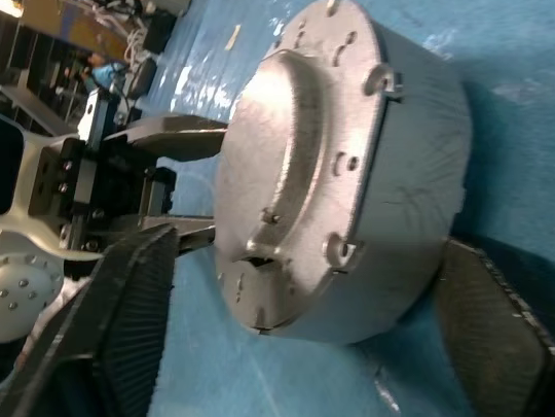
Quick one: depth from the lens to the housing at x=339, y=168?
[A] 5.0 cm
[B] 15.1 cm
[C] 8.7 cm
C

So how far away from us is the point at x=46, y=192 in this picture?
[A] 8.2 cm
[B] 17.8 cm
B

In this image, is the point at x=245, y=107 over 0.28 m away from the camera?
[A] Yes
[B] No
B

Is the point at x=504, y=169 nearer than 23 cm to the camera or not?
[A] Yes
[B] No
A

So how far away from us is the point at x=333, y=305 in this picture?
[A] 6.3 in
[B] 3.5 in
B

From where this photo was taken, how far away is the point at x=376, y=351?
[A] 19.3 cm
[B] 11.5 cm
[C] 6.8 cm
B

